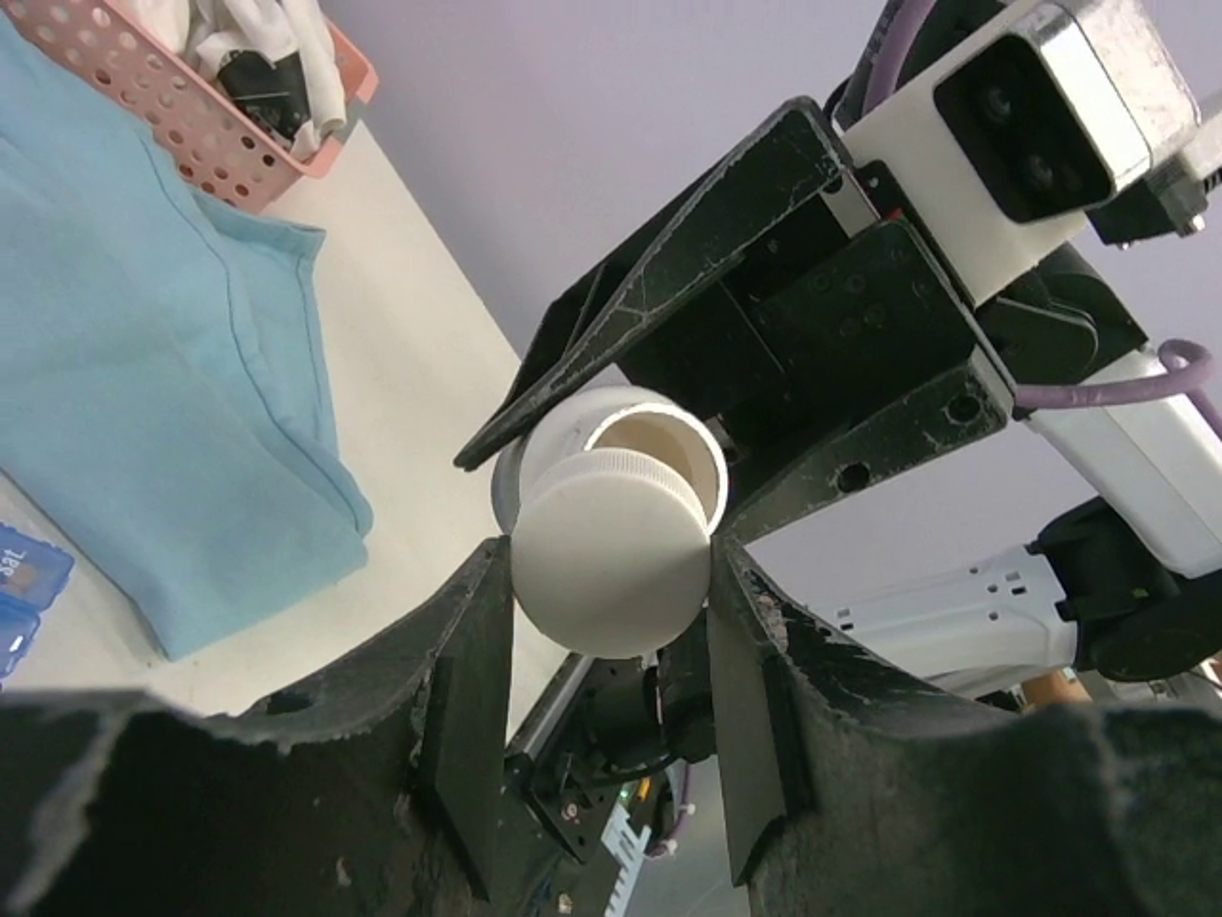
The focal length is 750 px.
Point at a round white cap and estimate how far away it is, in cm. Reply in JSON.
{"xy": [608, 539], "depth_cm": 13.6}
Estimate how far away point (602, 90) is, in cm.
70.9
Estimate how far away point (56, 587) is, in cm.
30.1
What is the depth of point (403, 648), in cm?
9.0
